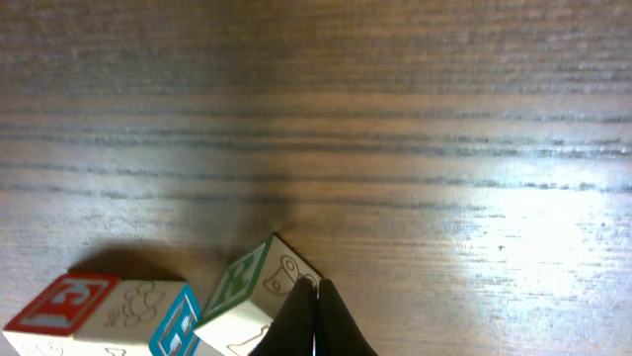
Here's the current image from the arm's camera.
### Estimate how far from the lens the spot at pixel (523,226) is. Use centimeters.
Approximately 10.2 cm.

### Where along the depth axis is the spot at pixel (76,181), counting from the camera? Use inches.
The camera is 4.8 in from the spot at pixel (76,181).

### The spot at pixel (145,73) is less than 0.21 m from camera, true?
yes

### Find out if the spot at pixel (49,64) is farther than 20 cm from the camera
no

